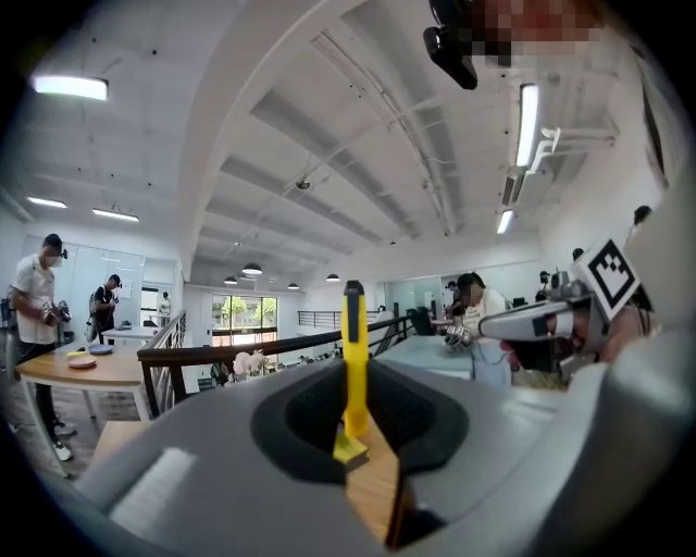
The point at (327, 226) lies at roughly 4.99 m from the camera.
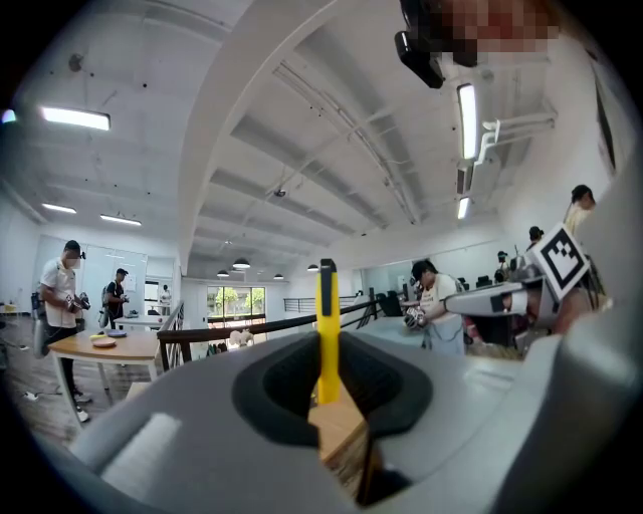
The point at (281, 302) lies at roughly 6.74 m from the camera.
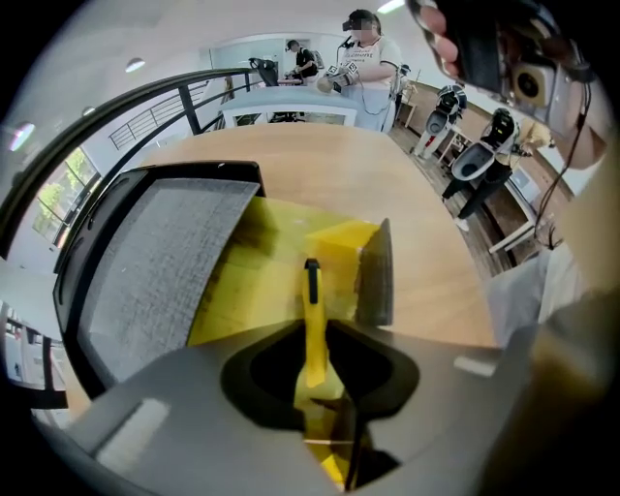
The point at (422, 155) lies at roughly 2.06 m from the camera.
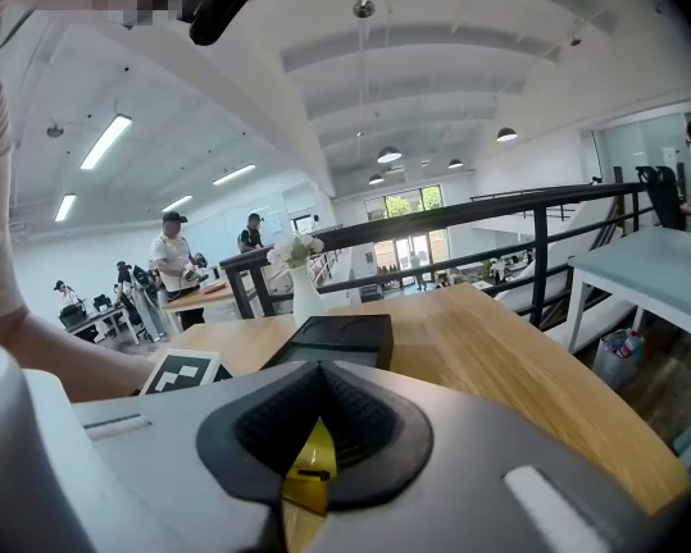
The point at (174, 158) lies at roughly 3.02 m from the camera.
